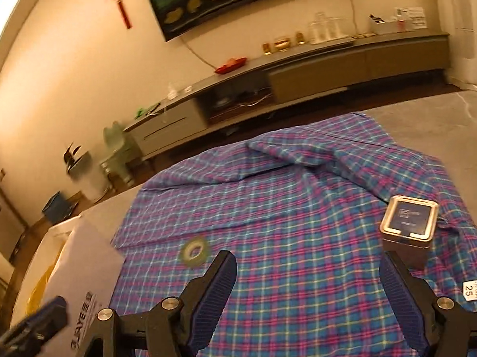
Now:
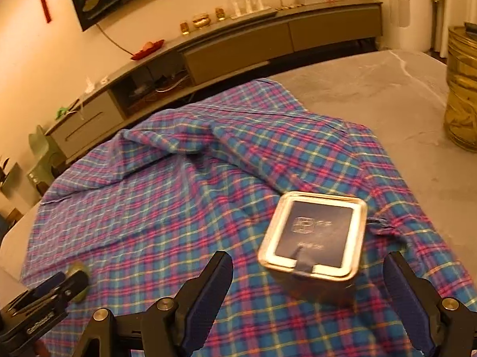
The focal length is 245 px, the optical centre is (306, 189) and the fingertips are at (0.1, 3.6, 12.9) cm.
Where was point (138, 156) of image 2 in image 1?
[260, 163]
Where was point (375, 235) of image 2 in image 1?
[440, 228]
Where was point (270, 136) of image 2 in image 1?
[373, 160]
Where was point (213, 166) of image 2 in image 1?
[328, 177]
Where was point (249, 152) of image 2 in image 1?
[362, 170]
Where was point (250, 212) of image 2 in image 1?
[361, 210]
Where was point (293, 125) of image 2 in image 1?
[388, 154]
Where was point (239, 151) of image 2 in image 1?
[354, 169]
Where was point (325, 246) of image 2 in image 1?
[416, 225]
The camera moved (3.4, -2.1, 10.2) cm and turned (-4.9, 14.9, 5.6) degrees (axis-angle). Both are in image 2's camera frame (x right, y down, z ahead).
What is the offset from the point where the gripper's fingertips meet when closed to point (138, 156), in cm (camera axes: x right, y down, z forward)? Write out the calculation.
In image 1: (260, 163)
Lens distortion: too large to triangulate
Estimated depth: about 25.5 cm
Right of the camera: about -21.2 cm
Down from the camera: about -4.2 cm
From the fingertips = (right, down, depth) - fingertips = (-21.2, -4.2, 25.5) - (0.1, 3.6, 12.9) = (-21.3, -7.8, 12.6) cm
Would closing now pinch that exact spot? no
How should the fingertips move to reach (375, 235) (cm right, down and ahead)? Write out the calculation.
In image 1: (440, 228)
Lens distortion: too large to triangulate
Estimated depth: about 15.9 cm
Right of the camera: about 4.6 cm
Down from the camera: about 3.1 cm
From the fingertips = (right, down, depth) - fingertips = (4.6, 3.1, 15.9) - (0.1, 3.6, 12.9) = (4.5, -0.5, 3.0) cm
Would closing now pinch that exact spot? no
